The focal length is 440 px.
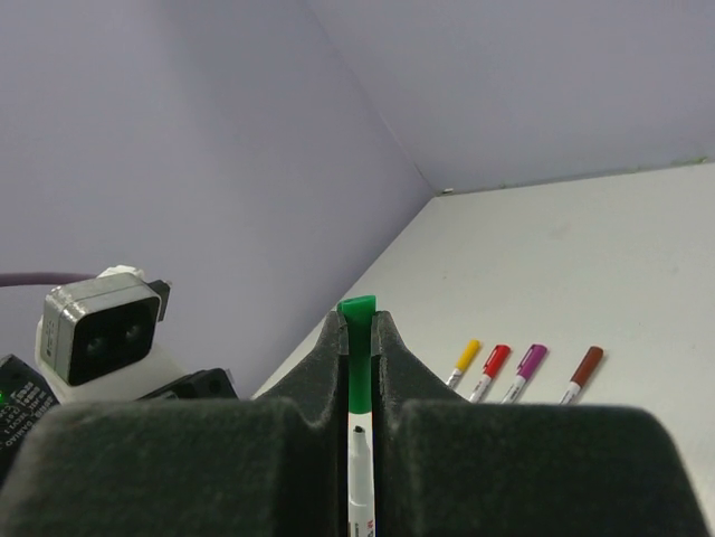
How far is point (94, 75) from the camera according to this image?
64.7 cm

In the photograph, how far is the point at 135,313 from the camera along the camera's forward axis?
0.202m

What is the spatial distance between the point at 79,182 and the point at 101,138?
7.5 centimetres

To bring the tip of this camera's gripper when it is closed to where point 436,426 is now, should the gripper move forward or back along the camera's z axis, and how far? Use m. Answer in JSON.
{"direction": "back", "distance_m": 0.116}

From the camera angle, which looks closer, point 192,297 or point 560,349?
point 560,349

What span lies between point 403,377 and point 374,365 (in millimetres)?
11

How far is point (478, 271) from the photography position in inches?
24.76

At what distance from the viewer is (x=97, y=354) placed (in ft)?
0.642

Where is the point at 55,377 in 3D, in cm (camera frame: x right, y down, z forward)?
(-13.9, 4.6, 19.4)

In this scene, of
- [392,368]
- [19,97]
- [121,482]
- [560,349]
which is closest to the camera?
[121,482]

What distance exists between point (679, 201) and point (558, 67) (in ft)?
0.780

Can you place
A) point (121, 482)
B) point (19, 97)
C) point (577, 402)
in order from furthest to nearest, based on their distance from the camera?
1. point (19, 97)
2. point (577, 402)
3. point (121, 482)

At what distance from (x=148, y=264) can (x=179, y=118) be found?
0.244 meters

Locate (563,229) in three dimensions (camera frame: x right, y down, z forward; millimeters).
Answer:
(263, -59, 577)

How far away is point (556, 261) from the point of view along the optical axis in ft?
1.771

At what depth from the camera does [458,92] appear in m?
0.727

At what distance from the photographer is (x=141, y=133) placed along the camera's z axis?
685 mm

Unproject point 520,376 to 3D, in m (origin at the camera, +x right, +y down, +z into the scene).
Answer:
(0.153, 0.101, 0.433)

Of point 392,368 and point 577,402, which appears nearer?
point 392,368

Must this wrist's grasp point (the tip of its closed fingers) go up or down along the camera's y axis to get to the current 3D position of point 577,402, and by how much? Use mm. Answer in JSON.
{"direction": "down", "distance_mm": 96}

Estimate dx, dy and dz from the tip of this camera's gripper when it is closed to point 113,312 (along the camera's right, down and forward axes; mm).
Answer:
(-109, 1, 41)

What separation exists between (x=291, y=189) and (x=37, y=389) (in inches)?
24.67

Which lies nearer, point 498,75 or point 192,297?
point 498,75

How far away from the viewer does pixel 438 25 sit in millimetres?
655

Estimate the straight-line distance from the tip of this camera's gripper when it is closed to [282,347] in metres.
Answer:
0.709

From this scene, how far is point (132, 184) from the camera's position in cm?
68.5

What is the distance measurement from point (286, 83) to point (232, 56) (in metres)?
0.101
